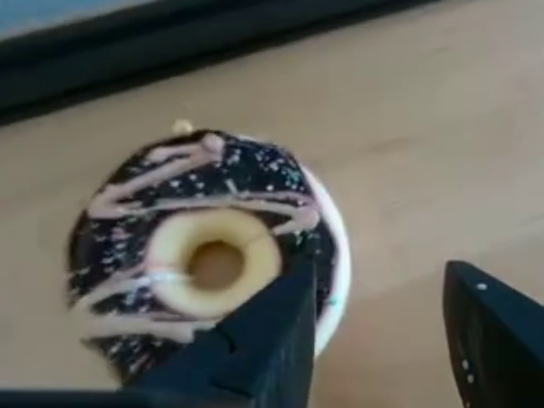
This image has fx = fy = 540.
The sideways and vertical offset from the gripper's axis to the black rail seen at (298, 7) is 23 millimeters left and 53 millimeters up.
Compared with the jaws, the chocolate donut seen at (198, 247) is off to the left.
